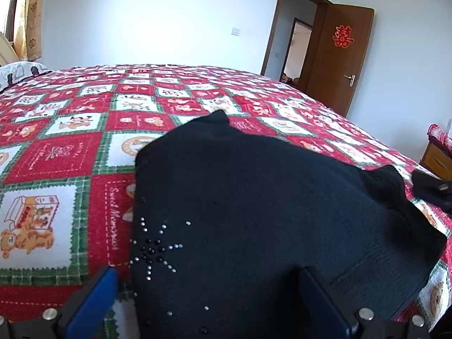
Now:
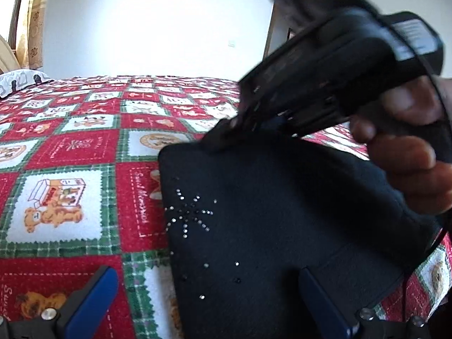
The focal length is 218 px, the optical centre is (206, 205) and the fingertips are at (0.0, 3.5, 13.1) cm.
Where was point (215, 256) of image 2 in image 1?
[182, 301]
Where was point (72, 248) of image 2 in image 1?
[43, 277]
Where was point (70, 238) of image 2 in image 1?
[41, 266]
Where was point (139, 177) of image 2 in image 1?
[113, 194]
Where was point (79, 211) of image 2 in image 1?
[51, 235]
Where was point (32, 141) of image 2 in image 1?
[15, 148]
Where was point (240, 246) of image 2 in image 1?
[215, 285]
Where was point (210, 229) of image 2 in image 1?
[177, 269]
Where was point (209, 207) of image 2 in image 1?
[178, 240]
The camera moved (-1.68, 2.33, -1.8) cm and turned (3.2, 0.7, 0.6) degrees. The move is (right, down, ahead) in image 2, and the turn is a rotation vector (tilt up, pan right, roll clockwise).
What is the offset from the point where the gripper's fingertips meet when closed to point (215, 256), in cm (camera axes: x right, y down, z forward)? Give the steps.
Match in image 1: (182, 301)
Lens distortion: too large to triangulate
Estimated depth ≈ 11.1 cm
Right of the camera = (x - centre x) × depth / focal length = (215 - 206) × 11.1 / 218 = 0.5 cm
Down from the camera = (y - centre y) × depth / focal length = (256 - 205) × 11.1 / 218 = 2.6 cm
Offset = (right, down, depth) - fingertips = (0.5, 2.6, 11.1) - (0.0, 3.5, 13.1) = (0.5, -0.9, -2.0) cm
Between the fingers? maybe
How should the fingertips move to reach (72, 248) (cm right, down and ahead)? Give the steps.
Match in image 1: (43, 277)
Lens distortion: too large to triangulate
Estimated depth ≈ 11.1 cm
Right of the camera ≈ -8.1 cm
Down from the camera ≈ 2.6 cm
Offset = (right, down, depth) - fingertips = (-8.1, 2.6, 11.1) - (0.0, 3.5, 13.1) = (-8.1, -0.9, -2.0) cm
Between the fingers? no
